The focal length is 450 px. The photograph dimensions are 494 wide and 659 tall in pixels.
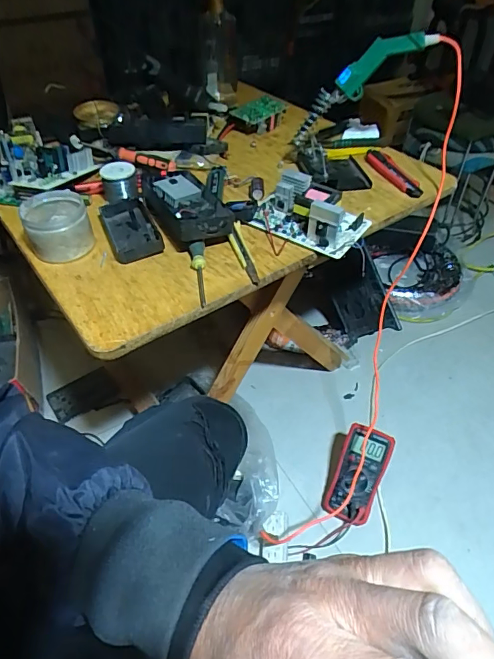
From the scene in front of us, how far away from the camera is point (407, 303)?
4.213 ft

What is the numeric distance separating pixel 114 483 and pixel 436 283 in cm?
125.0

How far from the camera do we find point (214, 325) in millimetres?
1216

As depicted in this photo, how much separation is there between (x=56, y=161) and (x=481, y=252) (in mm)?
1288

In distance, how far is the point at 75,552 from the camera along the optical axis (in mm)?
238

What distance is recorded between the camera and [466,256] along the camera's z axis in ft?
4.738

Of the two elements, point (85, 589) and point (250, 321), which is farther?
point (250, 321)

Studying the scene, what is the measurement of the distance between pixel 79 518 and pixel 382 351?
41.75 inches

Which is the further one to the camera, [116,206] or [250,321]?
[250,321]

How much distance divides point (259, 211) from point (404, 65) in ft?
4.194

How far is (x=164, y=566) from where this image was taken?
0.226 m

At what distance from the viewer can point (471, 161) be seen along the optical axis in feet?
4.264

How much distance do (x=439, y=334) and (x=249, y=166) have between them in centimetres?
75.0

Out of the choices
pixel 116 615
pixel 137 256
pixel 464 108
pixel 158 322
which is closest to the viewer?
pixel 116 615

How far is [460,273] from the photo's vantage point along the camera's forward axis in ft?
4.348

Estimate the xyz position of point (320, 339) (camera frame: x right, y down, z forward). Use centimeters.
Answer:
(16.8, 2.4, 103.7)

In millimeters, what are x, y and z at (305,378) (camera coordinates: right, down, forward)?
(151, 127, 1167)

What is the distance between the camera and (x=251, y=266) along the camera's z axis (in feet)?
1.939

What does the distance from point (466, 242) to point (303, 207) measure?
1.087 meters

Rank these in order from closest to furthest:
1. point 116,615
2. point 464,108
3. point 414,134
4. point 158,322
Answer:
1. point 116,615
2. point 158,322
3. point 464,108
4. point 414,134

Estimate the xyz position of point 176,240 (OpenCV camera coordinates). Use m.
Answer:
(-0.092, -0.116, 0.589)

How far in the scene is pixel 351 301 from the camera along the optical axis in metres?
1.186

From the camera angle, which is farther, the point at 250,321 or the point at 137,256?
the point at 250,321
